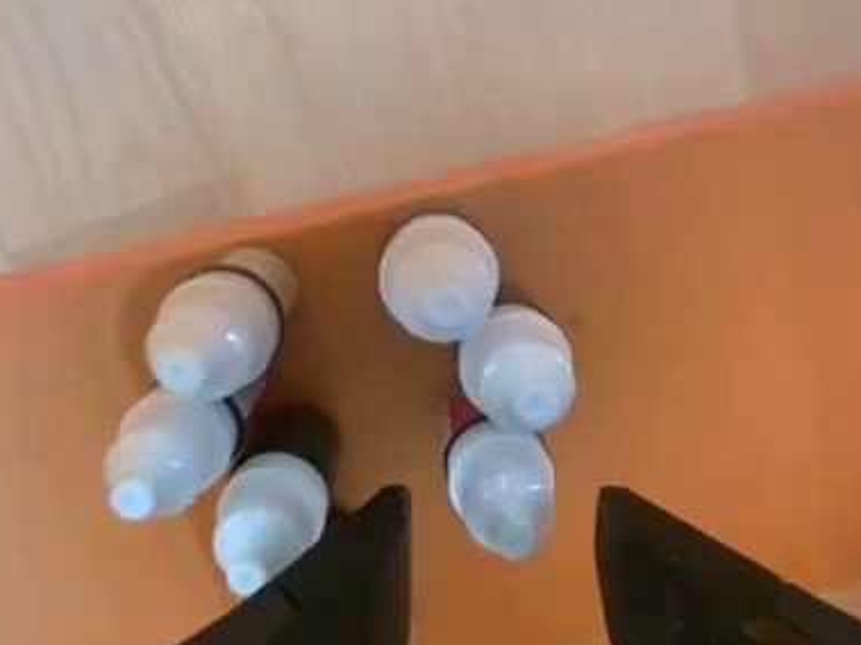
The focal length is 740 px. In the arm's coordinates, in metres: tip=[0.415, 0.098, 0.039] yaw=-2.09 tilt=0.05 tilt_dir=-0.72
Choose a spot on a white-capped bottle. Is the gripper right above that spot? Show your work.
White-capped bottle: pixel (212, 339)
Spot straight below the gripper: (513, 512)
Error right in the image ≈ -0.044 m
Error up in the image ≈ 0.028 m
Image right, in the arm's axes = (cos(yaw), sin(yaw)) = (cos(-2.09), sin(-2.09)) = (-0.496, -0.868)
Image up, in the arm's axes = (-sin(yaw), cos(yaw)) = (0.868, -0.496)
Move = error right × image right + error up × image up = -0.044 × (-0.496, -0.868) + 0.028 × (0.868, -0.496) = (0.046, 0.024) m
New position = tip + move = (0.415, 0.098) + (0.046, 0.024) = (0.461, 0.122) m
Distance to move = √(0.046² + 0.024²) = 0.052 m
Lined up (within 0.02 m)? 0.052 ≥ 0.02, so no
